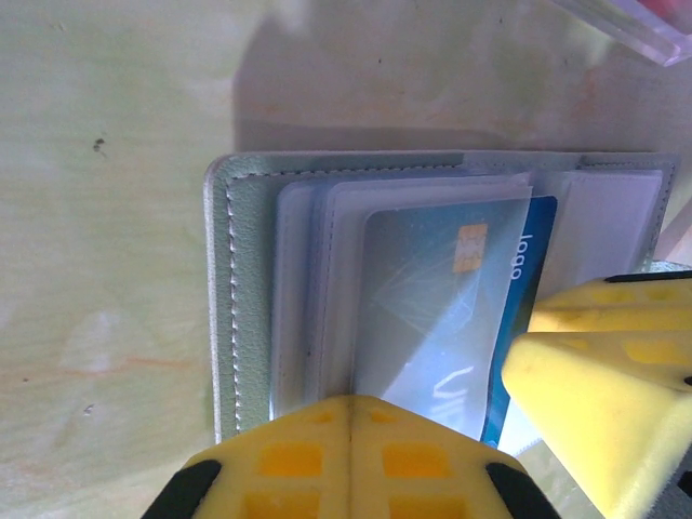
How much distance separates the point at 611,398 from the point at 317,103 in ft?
0.267

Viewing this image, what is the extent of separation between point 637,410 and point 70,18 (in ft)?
0.371

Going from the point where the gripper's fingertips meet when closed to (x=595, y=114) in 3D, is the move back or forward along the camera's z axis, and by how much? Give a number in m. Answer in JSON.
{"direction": "forward", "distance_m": 0.025}

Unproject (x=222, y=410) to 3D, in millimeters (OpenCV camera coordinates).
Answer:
(-26, 32, 88)

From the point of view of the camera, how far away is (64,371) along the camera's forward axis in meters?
0.071

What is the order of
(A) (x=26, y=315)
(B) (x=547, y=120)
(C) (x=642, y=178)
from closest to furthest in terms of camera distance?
(A) (x=26, y=315) → (B) (x=547, y=120) → (C) (x=642, y=178)

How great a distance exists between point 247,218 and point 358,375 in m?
0.042

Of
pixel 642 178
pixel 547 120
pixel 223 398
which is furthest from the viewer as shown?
pixel 642 178

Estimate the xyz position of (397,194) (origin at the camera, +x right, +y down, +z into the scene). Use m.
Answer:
(0.010, -0.012, 0.081)

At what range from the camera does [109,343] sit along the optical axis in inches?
2.89

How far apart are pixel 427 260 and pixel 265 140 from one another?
0.134 feet

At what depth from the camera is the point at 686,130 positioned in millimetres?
149

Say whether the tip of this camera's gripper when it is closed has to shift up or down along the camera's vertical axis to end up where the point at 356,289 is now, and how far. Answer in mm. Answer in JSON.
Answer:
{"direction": "up", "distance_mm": 24}

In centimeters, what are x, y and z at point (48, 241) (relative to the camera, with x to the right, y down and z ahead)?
(-4.5, -0.3, 6.4)

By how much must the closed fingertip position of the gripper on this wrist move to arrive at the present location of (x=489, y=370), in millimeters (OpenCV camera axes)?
(39, 1, 22)

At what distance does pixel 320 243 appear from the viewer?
0.078 meters

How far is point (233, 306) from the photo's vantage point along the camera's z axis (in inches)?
3.17

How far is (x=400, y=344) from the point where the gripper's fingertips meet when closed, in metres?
0.015

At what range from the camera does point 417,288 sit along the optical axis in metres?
0.092

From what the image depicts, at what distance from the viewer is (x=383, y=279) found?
0.283ft

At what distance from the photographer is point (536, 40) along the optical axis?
99mm

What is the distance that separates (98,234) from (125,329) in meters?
0.018

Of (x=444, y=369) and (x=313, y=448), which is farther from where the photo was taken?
(x=444, y=369)

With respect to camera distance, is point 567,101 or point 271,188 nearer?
point 271,188

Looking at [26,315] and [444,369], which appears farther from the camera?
[444,369]

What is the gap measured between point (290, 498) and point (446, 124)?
7.8 centimetres

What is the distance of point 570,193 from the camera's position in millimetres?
116
